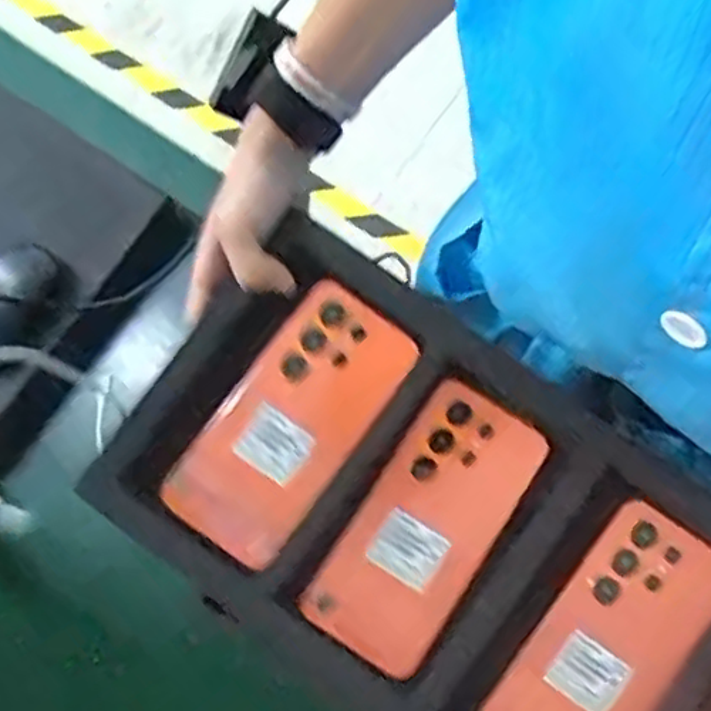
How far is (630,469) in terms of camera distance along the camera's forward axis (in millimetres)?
498

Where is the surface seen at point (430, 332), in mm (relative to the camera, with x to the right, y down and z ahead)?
(47, -15, 528)

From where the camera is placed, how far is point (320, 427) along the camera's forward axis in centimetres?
51.9

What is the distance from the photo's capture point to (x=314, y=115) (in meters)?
0.544

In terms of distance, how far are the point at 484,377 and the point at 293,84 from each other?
0.711 feet

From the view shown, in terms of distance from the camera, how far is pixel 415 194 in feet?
5.162

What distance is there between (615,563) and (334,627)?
0.172 m

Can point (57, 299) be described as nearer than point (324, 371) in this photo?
No

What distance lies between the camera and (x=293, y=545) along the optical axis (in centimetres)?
50.5

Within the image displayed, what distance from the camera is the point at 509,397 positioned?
51.5cm

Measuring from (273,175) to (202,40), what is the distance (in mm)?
1320

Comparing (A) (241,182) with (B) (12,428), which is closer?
(A) (241,182)

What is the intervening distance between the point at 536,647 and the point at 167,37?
162.3 centimetres

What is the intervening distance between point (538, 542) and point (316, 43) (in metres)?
0.333

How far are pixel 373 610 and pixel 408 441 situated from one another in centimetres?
10.4

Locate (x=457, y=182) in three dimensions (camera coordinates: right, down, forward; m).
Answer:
(0.192, -0.325, 1.583)

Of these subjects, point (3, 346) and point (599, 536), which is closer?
point (599, 536)

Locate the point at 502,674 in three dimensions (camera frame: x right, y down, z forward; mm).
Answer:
(87, 188, 483)

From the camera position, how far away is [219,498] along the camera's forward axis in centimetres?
51.2

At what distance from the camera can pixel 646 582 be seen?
0.483m

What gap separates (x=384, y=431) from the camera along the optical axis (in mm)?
518
